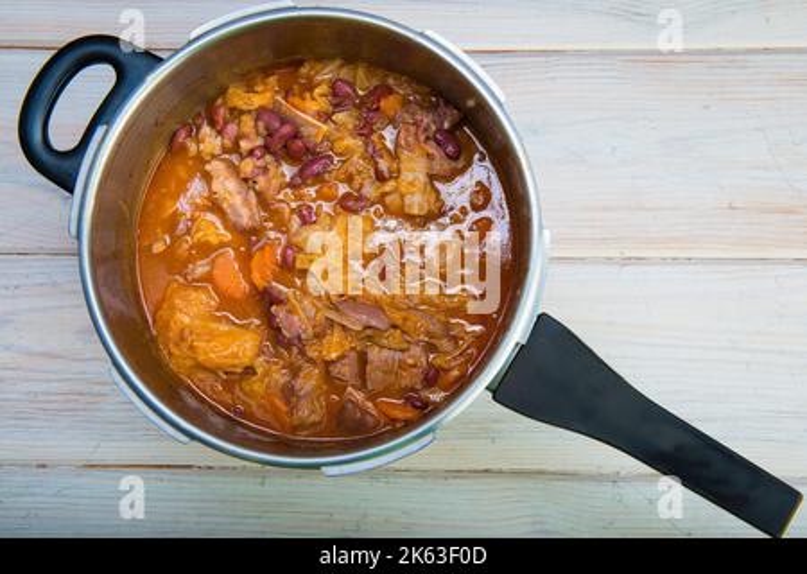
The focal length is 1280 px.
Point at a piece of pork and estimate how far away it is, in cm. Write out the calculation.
Position in the image: (234, 194)
Edge pixels: (214, 160), (253, 228)
Size in the image = sqrt((253 - 214)**2 + (228 - 160)**2) = 78 px
Actual size ~ 4.0 cm
Distance from the camera = focal length * actual size / size in the image = 1280 * 4.0 / 78 = 65.6 cm
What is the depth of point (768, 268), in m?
0.708
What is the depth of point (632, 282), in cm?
70.4
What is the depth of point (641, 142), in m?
0.706
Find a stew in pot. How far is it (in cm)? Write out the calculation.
Position in the image: (307, 259)
Edge pixels: (296, 434), (350, 65)
Size in the image = sqrt((350 - 296)**2 + (434 - 65)**2) = 373 px
Actual size ~ 19.0 cm
Distance from the camera = focal length * actual size / size in the image = 1280 * 19.0 / 373 = 65.2 cm
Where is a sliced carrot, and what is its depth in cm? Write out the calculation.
Position in the image: (228, 277)
Edge pixels: (219, 253), (237, 298)
Size in the image = sqrt((237 - 219)**2 + (298 - 253)**2) = 48 px
Actual size ~ 2.4 cm
Distance from the camera = focal length * actual size / size in the image = 1280 * 2.4 / 48 = 64.0 cm
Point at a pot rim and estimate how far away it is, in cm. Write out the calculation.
Position in the image: (497, 352)
Edge pixels: (85, 165), (533, 320)
Size in the image = sqrt((533 - 85)**2 + (320 - 165)**2) = 474 px
Actual size ~ 22.5 cm
Distance from the camera = focal length * actual size / size in the image = 1280 * 22.5 / 474 = 60.8 cm
